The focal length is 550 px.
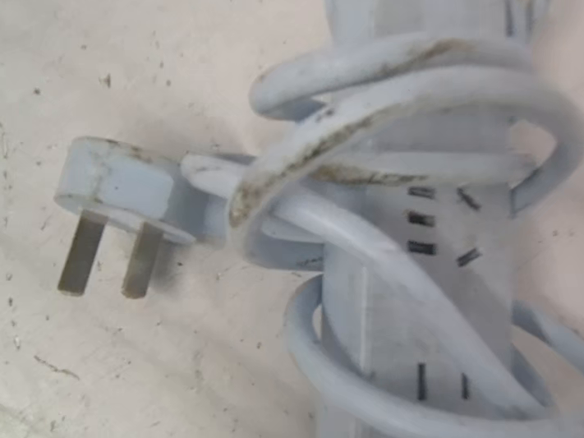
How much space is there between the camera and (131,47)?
19.0cm

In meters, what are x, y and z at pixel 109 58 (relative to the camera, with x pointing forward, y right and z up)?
(0.189, -0.054, 0.046)

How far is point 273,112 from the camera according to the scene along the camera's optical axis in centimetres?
13.1

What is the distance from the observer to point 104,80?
18.8cm

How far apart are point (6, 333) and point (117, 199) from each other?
0.058 metres

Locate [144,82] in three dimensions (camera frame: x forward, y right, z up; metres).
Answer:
(0.187, -0.043, 0.039)

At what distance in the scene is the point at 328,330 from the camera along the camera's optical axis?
4.79 inches

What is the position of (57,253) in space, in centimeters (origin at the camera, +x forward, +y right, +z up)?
(17.9, -6.5, -1.0)

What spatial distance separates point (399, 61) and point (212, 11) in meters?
0.098

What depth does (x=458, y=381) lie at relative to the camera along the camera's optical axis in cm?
11.4

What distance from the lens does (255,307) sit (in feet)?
0.561

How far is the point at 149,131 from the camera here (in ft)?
0.603

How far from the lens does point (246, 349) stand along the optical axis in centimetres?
16.9

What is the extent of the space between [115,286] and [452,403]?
10.6cm

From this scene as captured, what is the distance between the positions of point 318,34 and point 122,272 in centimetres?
9.2

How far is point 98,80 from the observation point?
7.41 inches
